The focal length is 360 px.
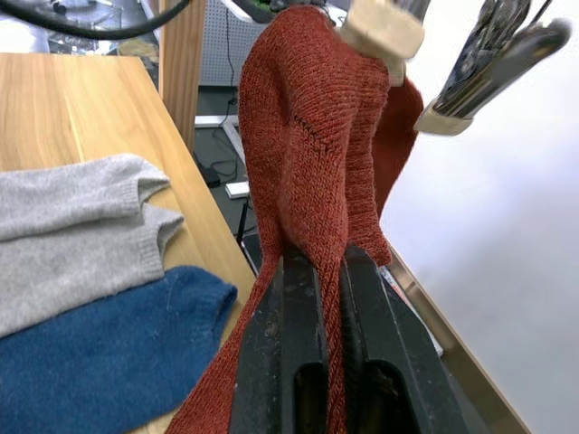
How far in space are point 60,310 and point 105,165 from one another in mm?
150

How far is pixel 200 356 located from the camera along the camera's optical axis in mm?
235

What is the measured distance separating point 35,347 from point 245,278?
14.6 cm

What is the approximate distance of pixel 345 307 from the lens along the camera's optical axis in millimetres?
72

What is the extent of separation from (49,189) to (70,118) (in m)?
0.13

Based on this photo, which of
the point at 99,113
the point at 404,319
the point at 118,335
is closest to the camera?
the point at 404,319

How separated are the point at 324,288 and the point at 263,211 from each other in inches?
1.65

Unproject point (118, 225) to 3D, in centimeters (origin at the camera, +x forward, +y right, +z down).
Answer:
(28.5, -13.9, 0.8)

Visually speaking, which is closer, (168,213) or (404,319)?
(404,319)

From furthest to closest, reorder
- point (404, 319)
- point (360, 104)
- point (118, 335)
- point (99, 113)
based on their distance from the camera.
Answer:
point (99, 113)
point (118, 335)
point (360, 104)
point (404, 319)

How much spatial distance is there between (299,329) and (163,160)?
344mm

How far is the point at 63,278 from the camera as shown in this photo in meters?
0.24

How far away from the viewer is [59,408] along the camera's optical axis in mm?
193

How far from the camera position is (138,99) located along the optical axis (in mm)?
444

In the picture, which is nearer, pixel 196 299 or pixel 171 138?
pixel 196 299

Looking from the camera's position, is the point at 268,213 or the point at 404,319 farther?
the point at 268,213

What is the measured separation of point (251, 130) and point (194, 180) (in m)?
0.27

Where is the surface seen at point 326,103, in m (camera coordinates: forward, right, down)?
(0.089, 0.009, -0.029)

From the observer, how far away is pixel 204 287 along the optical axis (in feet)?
0.87

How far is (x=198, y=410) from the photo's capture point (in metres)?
0.09

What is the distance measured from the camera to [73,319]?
22.7cm

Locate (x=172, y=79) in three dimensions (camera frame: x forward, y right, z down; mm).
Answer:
(472, -158, -185)

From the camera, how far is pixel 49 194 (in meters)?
0.29
